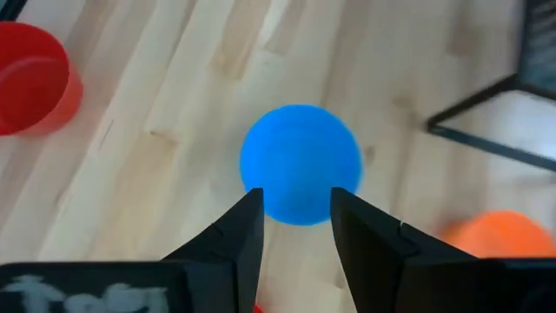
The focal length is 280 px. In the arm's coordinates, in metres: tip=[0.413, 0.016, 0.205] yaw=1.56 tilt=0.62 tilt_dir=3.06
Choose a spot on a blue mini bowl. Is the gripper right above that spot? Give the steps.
Blue mini bowl: at (300, 160)
Where the gripper would land: (276, 219)
Offset right in the image ≈ 0.026 m
Offset up in the image ≈ 0.065 m
Image right, in the arm's axes = (cos(yaw), sin(yaw)) = (cos(1.56), sin(1.56)) = (0.011, 1.000)
Image up, in the arm's axes = (-sin(yaw), cos(yaw)) = (-1.000, 0.011)
Move = offset right * image right + offset up * image up = 0.026 * (0.011, 1.000) + 0.065 * (-1.000, 0.011) = (-0.065, 0.027) m
New position = tip + move = (0.413, 0.016) + (-0.065, 0.027) = (0.348, 0.043) m
Distance to move = sqrt((-0.065)^2 + 0.027^2) = 0.070 m
Lined up (within 0.02 m)? 0.070 >= 0.02, so no
